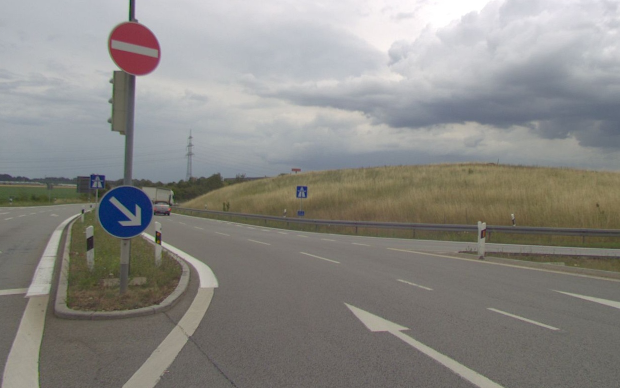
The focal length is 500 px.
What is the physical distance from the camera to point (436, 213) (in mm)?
31377

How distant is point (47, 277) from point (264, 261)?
16.3 ft

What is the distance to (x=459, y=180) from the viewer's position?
47272mm

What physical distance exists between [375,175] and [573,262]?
163 feet

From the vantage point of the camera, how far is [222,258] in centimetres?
1392

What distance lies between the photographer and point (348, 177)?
213ft

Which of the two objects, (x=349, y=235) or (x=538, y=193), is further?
(x=538, y=193)

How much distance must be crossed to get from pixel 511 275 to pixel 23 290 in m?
9.38

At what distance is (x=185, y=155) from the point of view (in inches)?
291

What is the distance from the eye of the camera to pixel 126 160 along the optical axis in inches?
375

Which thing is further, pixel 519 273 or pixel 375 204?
pixel 375 204

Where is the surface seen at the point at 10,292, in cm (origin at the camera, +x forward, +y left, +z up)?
(844, 480, -154)

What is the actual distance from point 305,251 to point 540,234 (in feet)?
37.3

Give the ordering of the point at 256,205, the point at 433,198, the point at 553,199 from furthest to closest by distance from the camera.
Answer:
the point at 256,205, the point at 433,198, the point at 553,199

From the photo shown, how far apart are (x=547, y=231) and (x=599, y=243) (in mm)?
2080

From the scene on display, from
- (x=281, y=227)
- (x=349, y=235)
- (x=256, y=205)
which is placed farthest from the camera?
(x=256, y=205)

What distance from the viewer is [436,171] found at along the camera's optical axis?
56.1m

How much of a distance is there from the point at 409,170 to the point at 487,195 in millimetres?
28353

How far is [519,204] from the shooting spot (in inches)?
1276

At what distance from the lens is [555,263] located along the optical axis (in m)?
12.9

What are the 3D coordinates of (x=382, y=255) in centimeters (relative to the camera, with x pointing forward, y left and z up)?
(1540, -228, -187)

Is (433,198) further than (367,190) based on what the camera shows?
No

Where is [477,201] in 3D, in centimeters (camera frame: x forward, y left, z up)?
(3496, -1205, -53)
